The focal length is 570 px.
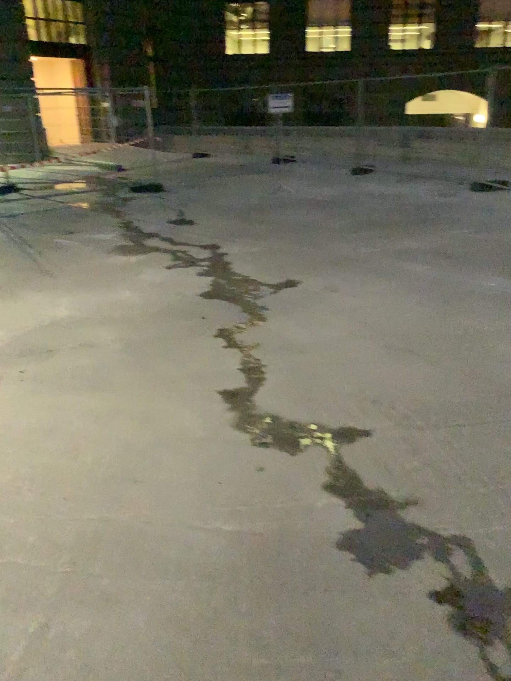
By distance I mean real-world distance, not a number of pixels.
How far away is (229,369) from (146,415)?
26.8 inches

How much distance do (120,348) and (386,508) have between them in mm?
2212

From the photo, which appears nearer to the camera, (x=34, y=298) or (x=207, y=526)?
(x=207, y=526)

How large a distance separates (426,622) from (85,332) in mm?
3073

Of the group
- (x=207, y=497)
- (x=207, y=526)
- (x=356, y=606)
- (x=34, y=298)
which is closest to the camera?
(x=356, y=606)

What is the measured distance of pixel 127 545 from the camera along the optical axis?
6.68 ft

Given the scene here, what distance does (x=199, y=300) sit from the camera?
187 inches

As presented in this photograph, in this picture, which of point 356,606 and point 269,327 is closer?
point 356,606

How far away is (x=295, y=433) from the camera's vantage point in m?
2.75

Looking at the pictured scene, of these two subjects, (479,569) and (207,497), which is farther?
(207,497)

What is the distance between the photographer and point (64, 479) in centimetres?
243

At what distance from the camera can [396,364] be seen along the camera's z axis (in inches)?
137

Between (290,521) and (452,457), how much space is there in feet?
2.80

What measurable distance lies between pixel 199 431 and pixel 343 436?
0.70m

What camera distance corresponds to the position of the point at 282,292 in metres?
4.97

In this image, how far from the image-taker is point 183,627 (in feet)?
5.62

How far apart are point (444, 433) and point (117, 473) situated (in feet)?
5.03

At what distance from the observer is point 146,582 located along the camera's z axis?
6.16ft

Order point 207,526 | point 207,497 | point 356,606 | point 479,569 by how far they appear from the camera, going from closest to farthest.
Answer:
point 356,606
point 479,569
point 207,526
point 207,497

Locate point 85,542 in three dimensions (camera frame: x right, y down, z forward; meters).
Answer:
(-0.61, 0.76, 2.05)

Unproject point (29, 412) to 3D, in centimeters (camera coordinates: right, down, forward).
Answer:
(-119, 42, 299)

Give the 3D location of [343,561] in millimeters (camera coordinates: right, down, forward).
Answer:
(307, 788, 1951)

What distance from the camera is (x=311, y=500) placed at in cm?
226
